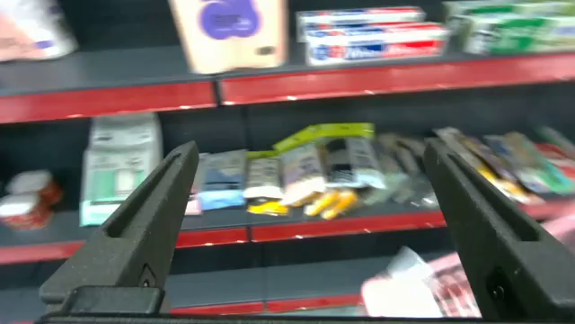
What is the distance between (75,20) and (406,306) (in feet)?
2.828

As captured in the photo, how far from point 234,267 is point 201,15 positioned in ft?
2.970

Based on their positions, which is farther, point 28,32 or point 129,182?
point 129,182

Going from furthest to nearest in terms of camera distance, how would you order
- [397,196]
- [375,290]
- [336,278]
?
[336,278], [397,196], [375,290]

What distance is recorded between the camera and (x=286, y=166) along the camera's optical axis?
83.4 cm

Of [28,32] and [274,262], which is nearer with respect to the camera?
[28,32]

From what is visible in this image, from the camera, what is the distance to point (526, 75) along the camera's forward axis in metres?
0.460

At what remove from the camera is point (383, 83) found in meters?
0.455

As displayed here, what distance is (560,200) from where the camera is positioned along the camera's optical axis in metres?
0.733

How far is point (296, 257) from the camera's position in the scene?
1.089 m

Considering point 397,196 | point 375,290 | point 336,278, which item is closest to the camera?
point 375,290

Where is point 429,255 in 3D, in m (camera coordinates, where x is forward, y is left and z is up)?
(1.056, -0.518, -0.330)

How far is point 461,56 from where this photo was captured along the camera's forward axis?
1.482 ft

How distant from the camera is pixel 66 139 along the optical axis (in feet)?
2.900

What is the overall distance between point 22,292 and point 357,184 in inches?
50.53

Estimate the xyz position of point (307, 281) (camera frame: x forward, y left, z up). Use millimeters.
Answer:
(1034, -77, -414)

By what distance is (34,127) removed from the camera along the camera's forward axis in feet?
2.784

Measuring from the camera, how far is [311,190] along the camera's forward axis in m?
0.733

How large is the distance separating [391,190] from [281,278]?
548mm

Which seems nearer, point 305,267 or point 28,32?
point 28,32

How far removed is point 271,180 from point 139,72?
0.427 meters

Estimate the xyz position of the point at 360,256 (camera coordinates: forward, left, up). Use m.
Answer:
(1.072, -0.274, -0.337)

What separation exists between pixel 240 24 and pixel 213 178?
1.604 ft
